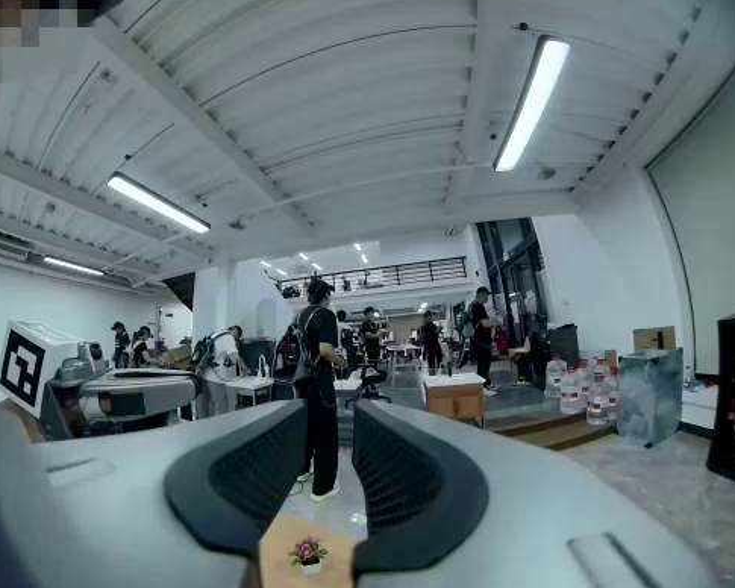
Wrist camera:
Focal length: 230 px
[request] distance camera the person near (x=322, y=399)
In m, please. Number only.
[reply] 1.50
[request] Taking pixel (x=399, y=123) as the reference, how far behind it is pixel (x=382, y=209) in depth (m)? Number only.
[reply] 1.35
[request] Let me check the distance from pixel (x=353, y=218) to pixel (x=140, y=312). In m, please. Number only.
[reply] 4.96
